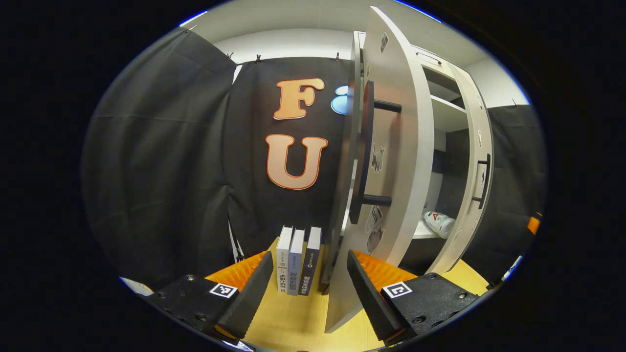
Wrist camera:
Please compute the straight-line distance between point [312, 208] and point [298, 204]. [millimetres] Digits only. 87
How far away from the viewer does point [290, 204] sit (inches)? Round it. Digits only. 36
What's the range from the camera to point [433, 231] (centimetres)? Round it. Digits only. 38
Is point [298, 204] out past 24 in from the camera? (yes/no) Yes.
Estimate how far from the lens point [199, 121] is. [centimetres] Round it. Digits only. 62
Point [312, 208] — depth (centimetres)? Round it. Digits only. 89
